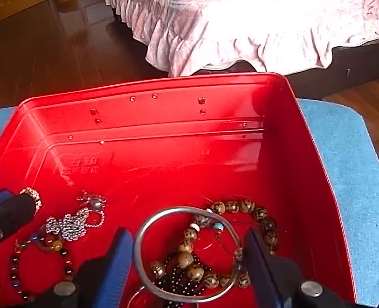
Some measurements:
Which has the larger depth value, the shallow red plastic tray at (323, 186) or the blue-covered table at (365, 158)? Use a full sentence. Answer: Measured from the camera, the farther of the shallow red plastic tray at (323, 186) and the blue-covered table at (365, 158) is the blue-covered table.
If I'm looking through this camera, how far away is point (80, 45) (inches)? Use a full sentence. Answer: From where the picture was taken, point (80, 45) is about 71.0 inches away.
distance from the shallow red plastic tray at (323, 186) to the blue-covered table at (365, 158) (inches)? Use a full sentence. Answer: The shallow red plastic tray at (323, 186) and the blue-covered table at (365, 158) sit about 5.3 inches from each other.
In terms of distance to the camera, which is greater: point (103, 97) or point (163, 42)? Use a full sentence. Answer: Checking point (103, 97) against point (163, 42), the farther from the camera turns out to be point (163, 42).
